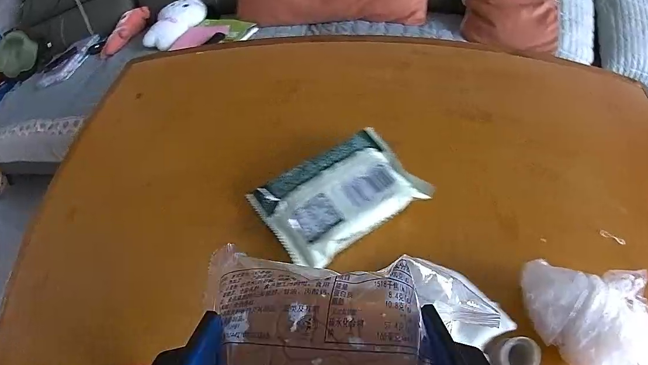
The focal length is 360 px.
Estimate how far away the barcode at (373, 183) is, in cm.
26.3
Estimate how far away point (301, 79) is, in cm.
35.8
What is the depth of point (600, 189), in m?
0.254
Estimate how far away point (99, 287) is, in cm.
25.7
